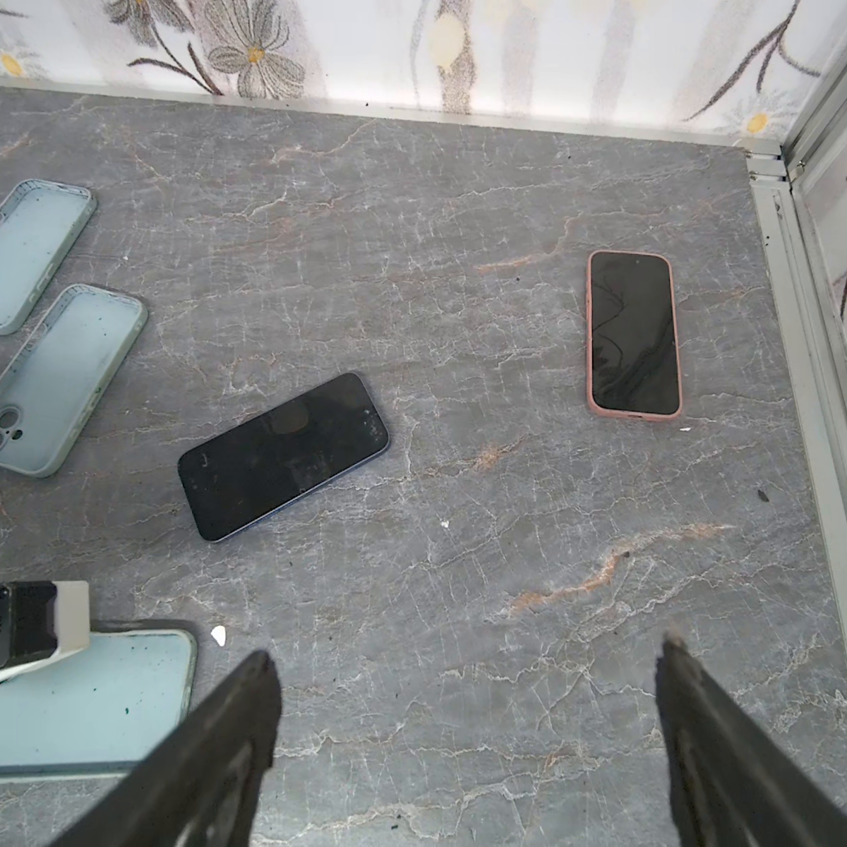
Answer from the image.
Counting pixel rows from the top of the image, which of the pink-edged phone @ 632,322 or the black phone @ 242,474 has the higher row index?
the black phone
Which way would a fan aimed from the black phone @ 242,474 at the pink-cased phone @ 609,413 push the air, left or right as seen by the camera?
right
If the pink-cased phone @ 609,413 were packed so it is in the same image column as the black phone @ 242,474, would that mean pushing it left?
yes
